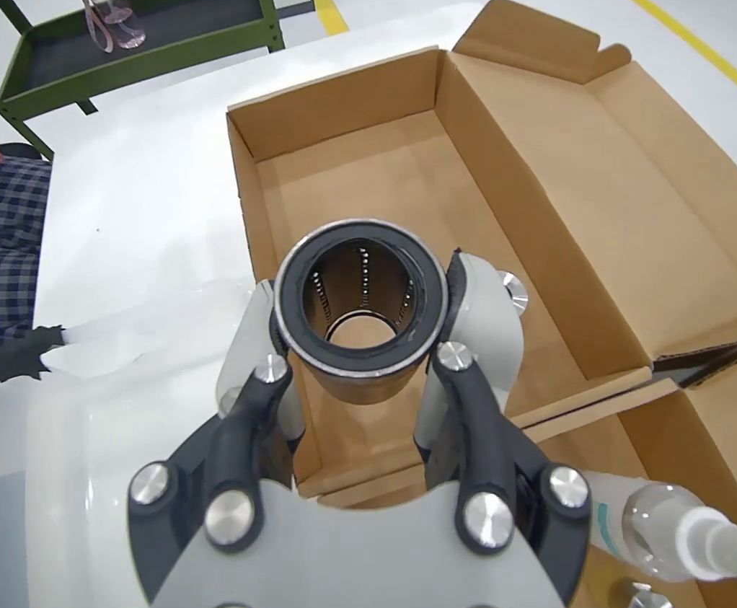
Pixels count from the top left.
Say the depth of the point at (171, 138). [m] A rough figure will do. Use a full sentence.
The z-distance from the camera to the point at (171, 138) is 0.39 m.
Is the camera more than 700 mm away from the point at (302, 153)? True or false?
False.
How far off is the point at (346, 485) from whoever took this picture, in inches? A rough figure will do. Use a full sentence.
The point at (346, 485) lies at roughly 7 in from the camera.
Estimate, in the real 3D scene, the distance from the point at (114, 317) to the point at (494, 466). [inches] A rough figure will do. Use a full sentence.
A straight line from the point at (114, 317) to the point at (494, 466) would be 9 in long.
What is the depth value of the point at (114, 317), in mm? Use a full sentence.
From the viewpoint of this photo, the point at (114, 317) is 203 mm away.
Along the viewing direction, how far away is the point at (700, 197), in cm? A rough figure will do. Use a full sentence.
Relative to the camera, the point at (700, 197) sits at a depth of 30 cm.
